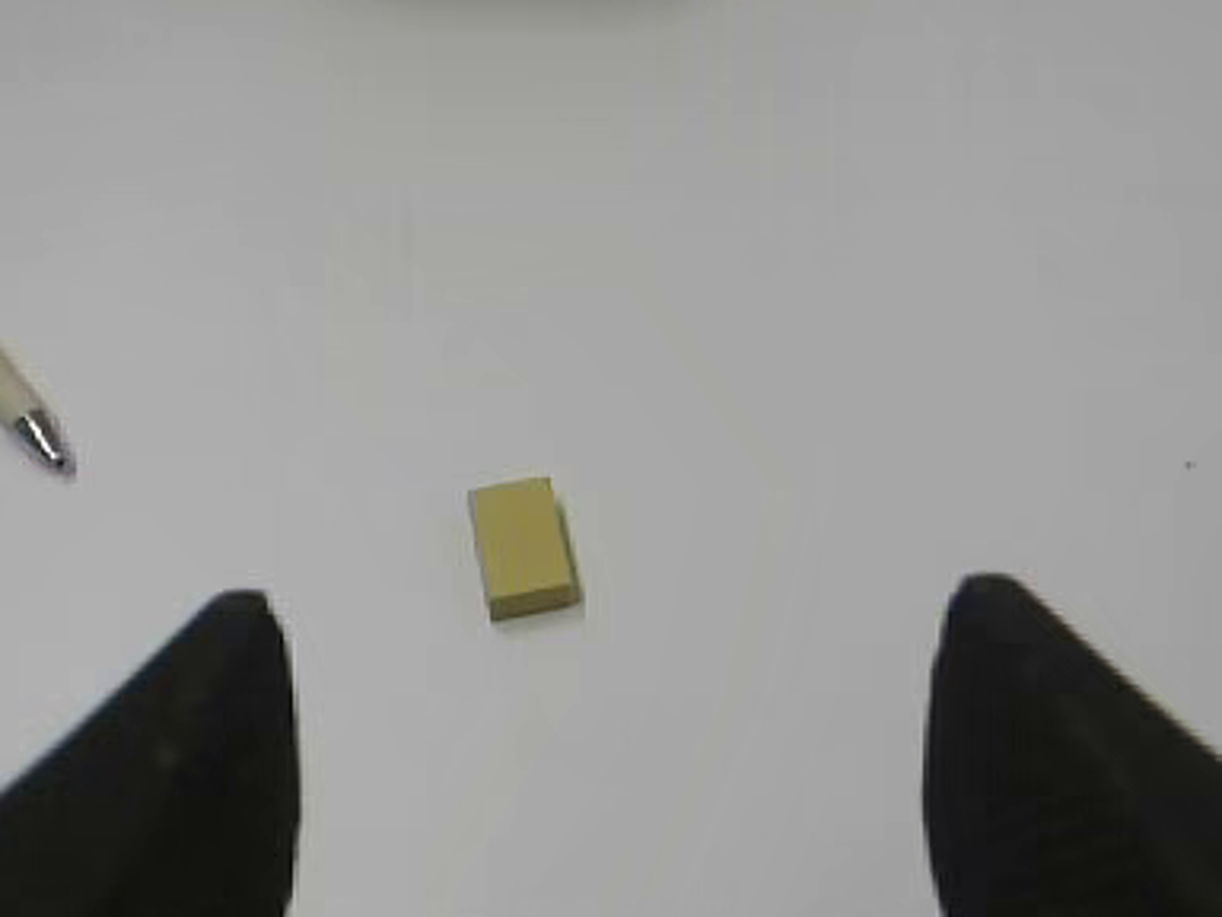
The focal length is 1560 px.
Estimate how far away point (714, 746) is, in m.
0.355
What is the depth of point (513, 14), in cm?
50.9
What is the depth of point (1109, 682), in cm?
10.1
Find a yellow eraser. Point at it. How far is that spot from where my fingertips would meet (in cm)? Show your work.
Where the fingertips would meet: pixel (621, 707), depth ≈ 12.1 cm
Yellow eraser: pixel (520, 533), depth ≈ 37.6 cm
Ahead = object depth - fingertip depth = 37.6 - 12.1 = 25.5 cm
Right of the fingertips ≈ -2.7 cm
Down from the fingertips ≈ 1.2 cm
Total distance = √(ahead² + right² + down²) = √(25.5² + (-2.7)² + 1.2²) = 25.7 cm
